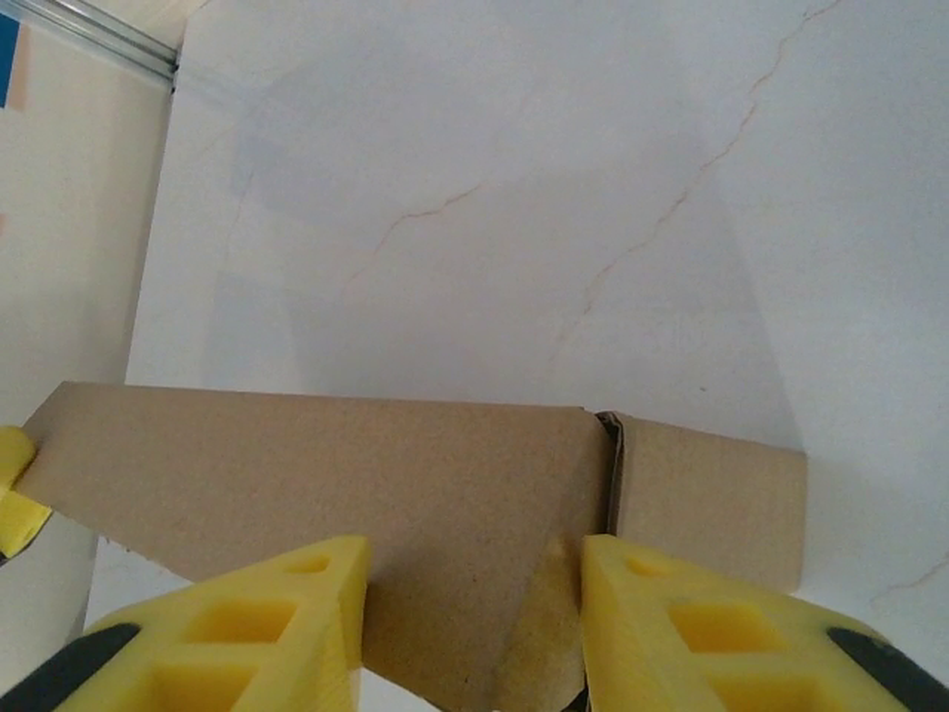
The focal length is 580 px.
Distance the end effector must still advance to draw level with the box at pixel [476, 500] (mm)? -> That'd be 10 millimeters.
